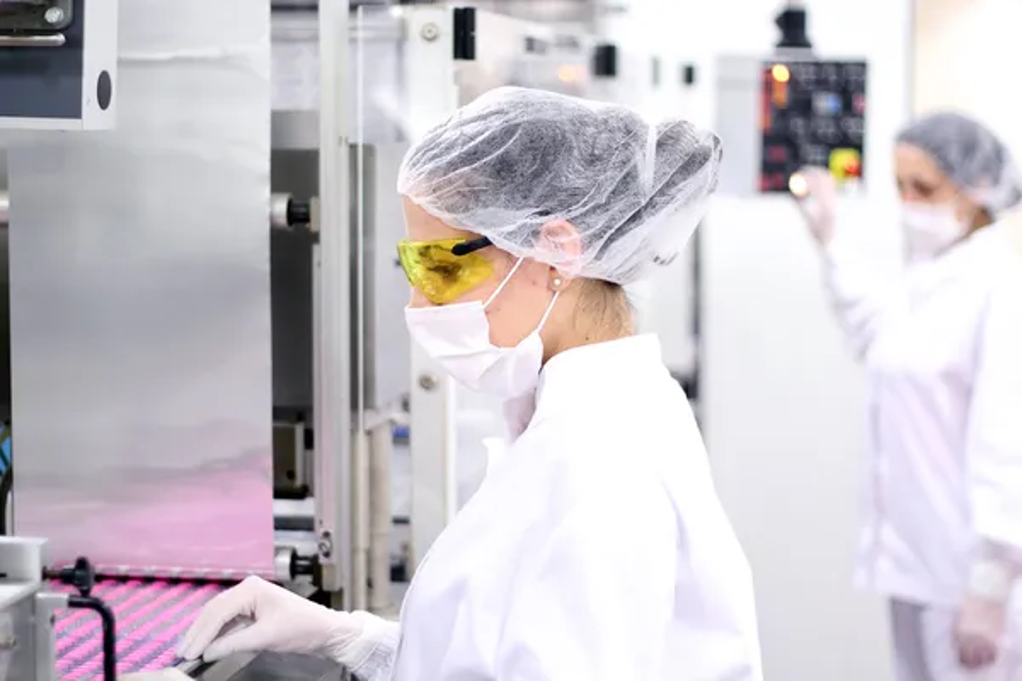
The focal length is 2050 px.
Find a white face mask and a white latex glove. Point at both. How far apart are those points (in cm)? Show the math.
White face mask: pixel (477, 348), depth ≈ 174.2 cm
White latex glove: pixel (275, 627), depth ≈ 180.9 cm
Offset in the image plane ≈ 30.5 cm
Depth offset = 180.9 - 174.2 = 6.7 cm
Straight-line distance = sqrt(offset in the image plane^2 + depth offset^2) = sqrt(30.5^2 + 6.7^2) = 31.2 cm
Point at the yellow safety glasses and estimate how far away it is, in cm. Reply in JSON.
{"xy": [445, 266], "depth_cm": 174.2}
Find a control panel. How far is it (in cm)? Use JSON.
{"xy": [811, 120], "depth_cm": 329.5}
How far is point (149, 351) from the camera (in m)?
2.107
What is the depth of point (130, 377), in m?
2.111
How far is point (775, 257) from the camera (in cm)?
344.1
